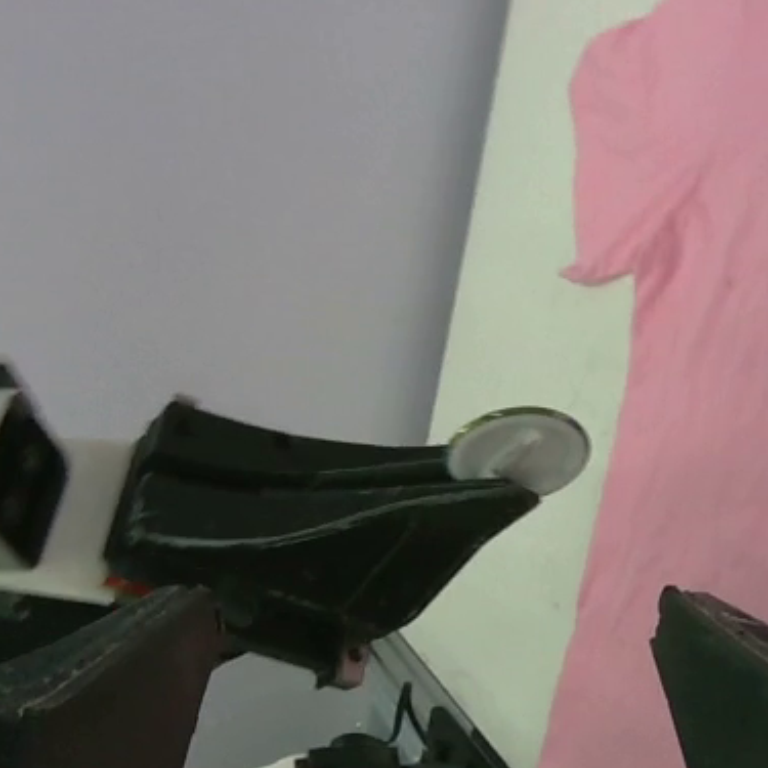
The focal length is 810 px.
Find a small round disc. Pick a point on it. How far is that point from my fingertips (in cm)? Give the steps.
Where the fingertips would meet: pixel (420, 569), depth ≈ 14.9 cm
Small round disc: pixel (533, 449), depth ≈ 24.3 cm
Ahead = object depth − fingertip depth = 24.3 − 14.9 = 9.4 cm
Right of the fingertips ≈ 3.2 cm
Down from the fingertips ≈ -2.4 cm
Straight-line distance = √(ahead² + right² + down²) = √(9.4² + 3.2² + (-2.4)²) = 10.2 cm
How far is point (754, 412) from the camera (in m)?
0.430
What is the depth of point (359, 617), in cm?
28.1
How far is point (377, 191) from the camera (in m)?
0.790
